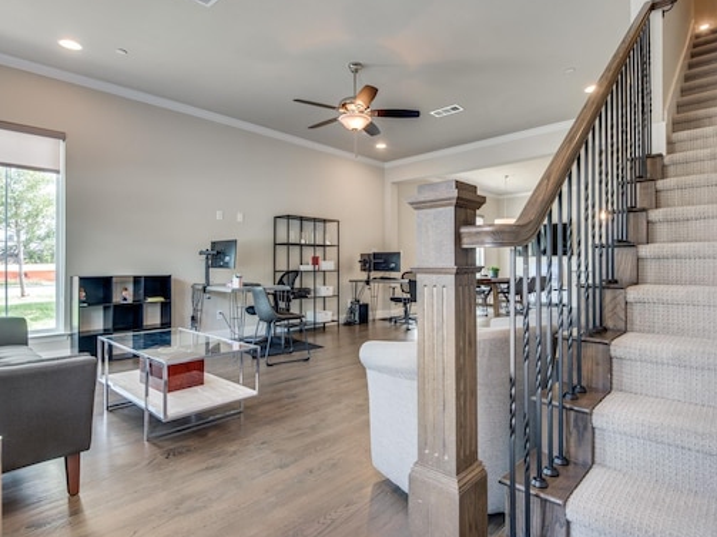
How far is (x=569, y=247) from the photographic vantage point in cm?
151

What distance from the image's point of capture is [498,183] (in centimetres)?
1016

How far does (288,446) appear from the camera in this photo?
2443mm

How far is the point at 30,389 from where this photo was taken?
1834 millimetres

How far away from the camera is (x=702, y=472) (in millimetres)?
1174

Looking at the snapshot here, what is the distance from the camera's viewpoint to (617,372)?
60.3 inches

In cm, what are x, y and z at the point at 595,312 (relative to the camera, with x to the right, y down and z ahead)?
(97, 18, 166)

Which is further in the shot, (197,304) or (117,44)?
(197,304)

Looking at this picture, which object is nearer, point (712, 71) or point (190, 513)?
point (190, 513)

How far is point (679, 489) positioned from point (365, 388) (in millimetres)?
2512

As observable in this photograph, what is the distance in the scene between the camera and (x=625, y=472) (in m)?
1.30

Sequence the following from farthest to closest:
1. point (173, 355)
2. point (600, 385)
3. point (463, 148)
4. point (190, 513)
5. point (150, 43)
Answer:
point (463, 148) > point (150, 43) > point (173, 355) > point (190, 513) > point (600, 385)

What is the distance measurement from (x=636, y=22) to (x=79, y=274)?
5.35m

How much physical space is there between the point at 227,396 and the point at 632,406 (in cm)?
226

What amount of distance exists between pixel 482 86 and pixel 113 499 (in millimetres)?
4840

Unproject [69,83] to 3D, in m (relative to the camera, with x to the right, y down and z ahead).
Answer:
(-3.08, -1.98, 4.58)

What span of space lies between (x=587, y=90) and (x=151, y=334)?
17.6 ft

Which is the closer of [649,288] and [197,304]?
[649,288]

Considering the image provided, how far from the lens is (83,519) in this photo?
5.94ft

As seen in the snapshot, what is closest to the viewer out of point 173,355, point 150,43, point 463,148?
point 173,355

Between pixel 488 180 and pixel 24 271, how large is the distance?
8.73 metres

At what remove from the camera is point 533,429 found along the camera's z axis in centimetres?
138

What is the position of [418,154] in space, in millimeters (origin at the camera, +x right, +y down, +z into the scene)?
(1123, -2113, 7660)
